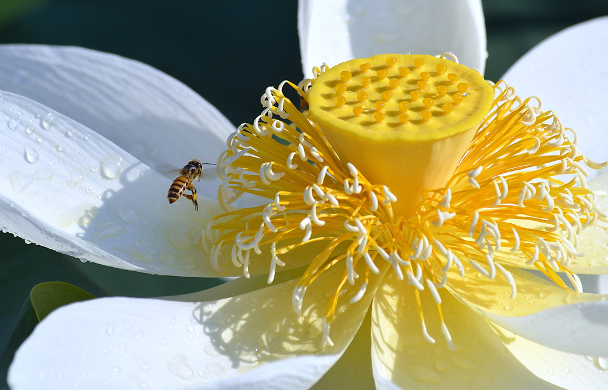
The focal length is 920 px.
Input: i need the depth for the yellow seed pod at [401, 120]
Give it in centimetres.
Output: around 18.5 centimetres
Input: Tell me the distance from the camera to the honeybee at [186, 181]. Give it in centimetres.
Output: around 20.1 centimetres
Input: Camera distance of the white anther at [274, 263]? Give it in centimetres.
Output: around 18.5 centimetres
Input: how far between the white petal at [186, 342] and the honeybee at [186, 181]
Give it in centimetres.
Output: around 3.8 centimetres
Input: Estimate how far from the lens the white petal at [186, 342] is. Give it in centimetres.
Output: around 18.0 centimetres
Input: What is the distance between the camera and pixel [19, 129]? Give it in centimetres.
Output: around 20.2 centimetres
